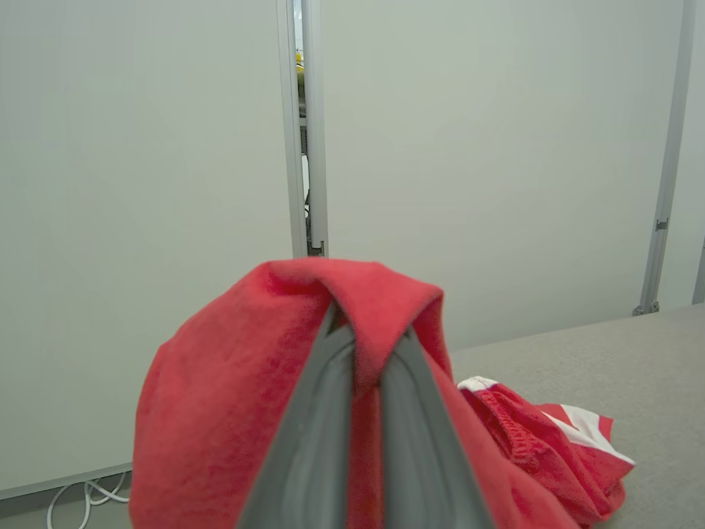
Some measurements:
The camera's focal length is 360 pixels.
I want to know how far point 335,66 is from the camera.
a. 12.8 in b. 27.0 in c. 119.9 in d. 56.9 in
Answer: b
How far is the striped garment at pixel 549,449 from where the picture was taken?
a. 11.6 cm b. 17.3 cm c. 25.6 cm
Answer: c
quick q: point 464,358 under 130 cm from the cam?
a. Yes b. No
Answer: a
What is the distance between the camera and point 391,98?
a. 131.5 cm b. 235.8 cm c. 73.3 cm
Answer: c
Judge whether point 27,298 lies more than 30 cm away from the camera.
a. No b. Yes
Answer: b
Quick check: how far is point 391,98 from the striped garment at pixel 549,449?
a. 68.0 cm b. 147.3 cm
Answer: a
